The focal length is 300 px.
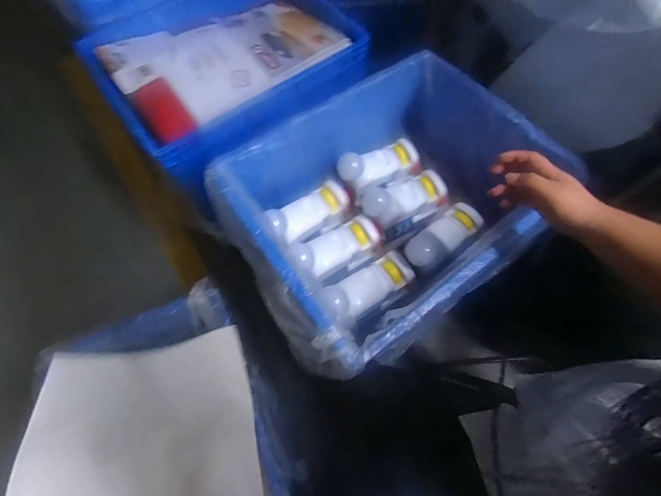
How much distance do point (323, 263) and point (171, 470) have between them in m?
0.464

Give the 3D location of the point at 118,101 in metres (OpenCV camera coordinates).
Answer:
(-0.443, -0.307, 0.620)

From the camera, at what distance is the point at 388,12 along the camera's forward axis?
96.2cm

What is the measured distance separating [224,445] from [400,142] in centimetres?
76.7

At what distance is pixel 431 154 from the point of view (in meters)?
0.752

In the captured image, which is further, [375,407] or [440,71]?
[375,407]

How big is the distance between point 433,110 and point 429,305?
0.489 metres

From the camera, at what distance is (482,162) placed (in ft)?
2.173

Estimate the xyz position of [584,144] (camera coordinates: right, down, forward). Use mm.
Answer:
(605, -247, 707)

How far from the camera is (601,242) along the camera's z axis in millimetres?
350

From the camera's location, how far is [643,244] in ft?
1.056

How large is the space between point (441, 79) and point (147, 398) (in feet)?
2.918

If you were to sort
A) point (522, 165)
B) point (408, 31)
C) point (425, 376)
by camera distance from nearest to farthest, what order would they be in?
1. point (522, 165)
2. point (425, 376)
3. point (408, 31)

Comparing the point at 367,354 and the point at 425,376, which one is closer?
the point at 367,354

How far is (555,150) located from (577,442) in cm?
48.4

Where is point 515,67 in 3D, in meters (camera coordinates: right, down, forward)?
(0.444, -0.432, 0.710)

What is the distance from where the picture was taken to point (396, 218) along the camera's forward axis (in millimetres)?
683

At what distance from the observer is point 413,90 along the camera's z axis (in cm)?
69.0

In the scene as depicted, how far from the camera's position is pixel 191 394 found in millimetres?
624

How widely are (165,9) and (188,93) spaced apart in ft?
0.982

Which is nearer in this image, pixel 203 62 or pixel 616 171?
pixel 616 171

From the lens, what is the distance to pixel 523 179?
35.9 cm

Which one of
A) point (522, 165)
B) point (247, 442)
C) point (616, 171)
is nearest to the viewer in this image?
point (522, 165)
